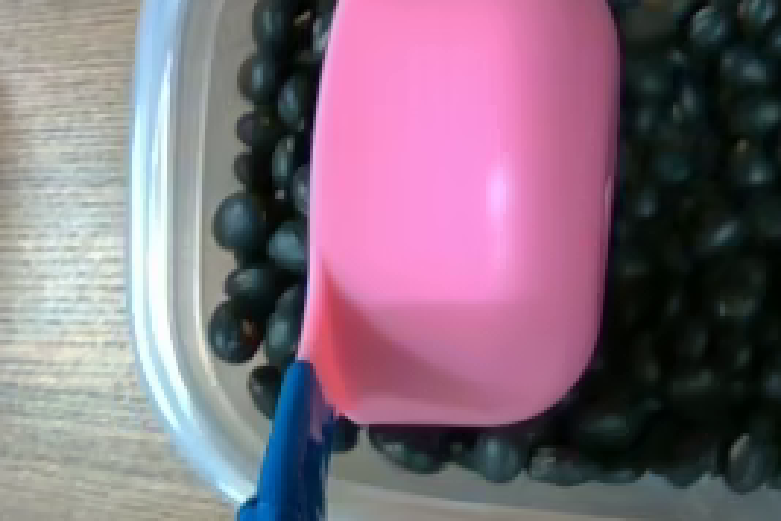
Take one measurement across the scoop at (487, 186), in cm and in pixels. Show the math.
True span ≈ 4.1 cm
Edge pixels: (310, 175), (608, 194)
Span in pixels = √((608 − 310)² + (194 − 175)²) = 299 px
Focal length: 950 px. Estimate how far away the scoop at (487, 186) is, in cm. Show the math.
Distance from the camera = focal length × true span ÷ span in pixels = 950 × 4.1 ÷ 299 = 13.0 cm
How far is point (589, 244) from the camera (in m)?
0.128
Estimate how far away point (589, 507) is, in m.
0.152
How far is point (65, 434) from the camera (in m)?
0.245
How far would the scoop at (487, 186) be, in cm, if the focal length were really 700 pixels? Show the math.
Distance from the camera = focal length × true span ÷ span in pixels = 700 × 4.1 ÷ 299 = 9.6 cm
